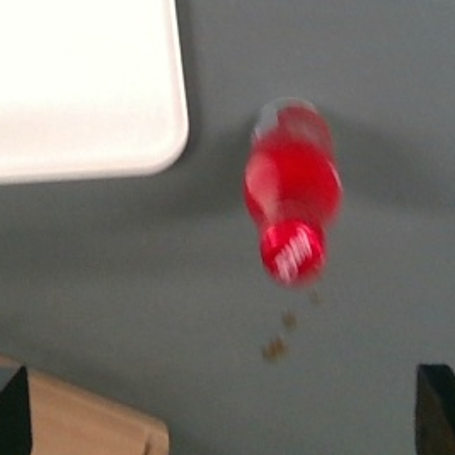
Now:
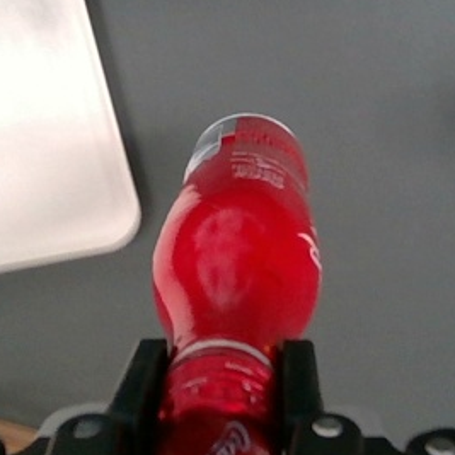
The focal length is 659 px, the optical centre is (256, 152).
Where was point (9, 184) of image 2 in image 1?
[42, 83]
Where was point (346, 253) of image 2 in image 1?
[416, 211]
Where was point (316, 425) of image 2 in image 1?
on the gripper
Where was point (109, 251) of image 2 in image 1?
[147, 174]
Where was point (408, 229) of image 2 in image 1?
out of view
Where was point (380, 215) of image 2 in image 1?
out of view
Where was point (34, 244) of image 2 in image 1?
[62, 157]
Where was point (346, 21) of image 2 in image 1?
out of view
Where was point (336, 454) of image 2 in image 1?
on the gripper
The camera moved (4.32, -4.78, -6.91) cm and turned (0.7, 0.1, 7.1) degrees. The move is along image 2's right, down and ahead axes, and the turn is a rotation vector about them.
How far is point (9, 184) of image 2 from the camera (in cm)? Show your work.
Match in image 1: (42, 83)
Lens distortion: small
Without the rotation = (42, 83) rotated by (-0.7, -0.1, -7.1) degrees = (35, 118)
Shift in y = 118 - 184 = -66 px
Pixels from centre = 118 - 152 = -34 px
Depth = (focal length * move down - pixels from centre * move ahead) / shift = (659 * (-4.78) - (-34) * (-6.91)) / (-66) = (-3150.02 - 234.94) / (-66) = -3384.96 / (-66) = 51.3 cm
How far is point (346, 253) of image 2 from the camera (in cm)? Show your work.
Match in image 1: (416, 211)
Lens distortion: small
Without the rotation = (416, 211) rotated by (-0.7, -0.1, -7.1) degrees = (422, 199)
Shift in x = 422 - 346 = 76 px
Pixels from centre = 422 - 256 = 166 px
Depth = (focal length * move right - pixels from centre * move ahead) / shift = (659 * 4.32 - 166 * (-6.91)) / 76 = (2846.88 - (-1147.06)) / 76 = 3993.94 / 76 = 52.6 cm
